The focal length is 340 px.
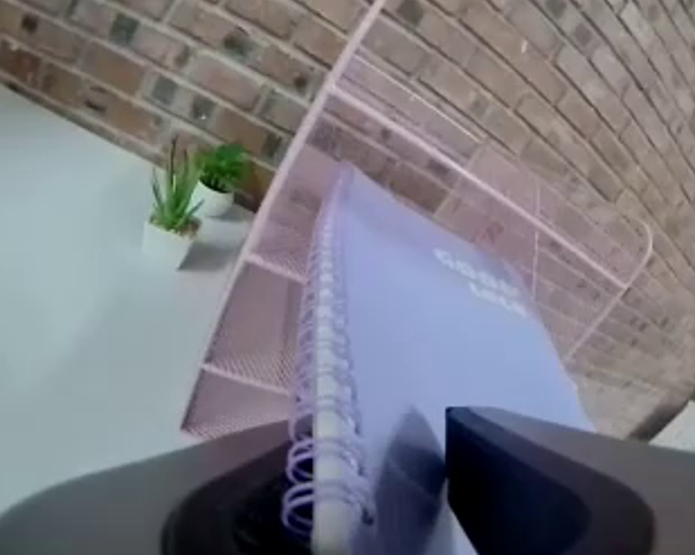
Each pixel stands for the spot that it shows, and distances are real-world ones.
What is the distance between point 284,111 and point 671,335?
1.521 m

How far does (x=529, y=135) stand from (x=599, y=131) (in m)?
0.173

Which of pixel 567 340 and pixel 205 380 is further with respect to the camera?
pixel 205 380

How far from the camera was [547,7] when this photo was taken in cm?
40.2

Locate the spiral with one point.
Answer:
(318, 353)

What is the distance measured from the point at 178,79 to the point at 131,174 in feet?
0.509

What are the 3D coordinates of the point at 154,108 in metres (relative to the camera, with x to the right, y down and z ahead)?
(-0.304, -0.250, 0.459)

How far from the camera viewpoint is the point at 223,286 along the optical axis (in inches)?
14.61

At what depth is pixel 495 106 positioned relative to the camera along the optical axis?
0.498 meters

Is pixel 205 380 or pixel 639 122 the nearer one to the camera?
pixel 205 380

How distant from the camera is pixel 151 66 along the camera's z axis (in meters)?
0.426

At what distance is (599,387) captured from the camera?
104.6cm

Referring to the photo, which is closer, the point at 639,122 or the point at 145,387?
the point at 145,387

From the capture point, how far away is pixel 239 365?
0.195 meters

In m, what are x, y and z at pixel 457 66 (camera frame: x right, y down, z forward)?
(0.168, -0.338, 0.459)

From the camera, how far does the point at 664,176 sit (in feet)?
1.937

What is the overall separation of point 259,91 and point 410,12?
25.6cm

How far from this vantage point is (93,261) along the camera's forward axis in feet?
0.982
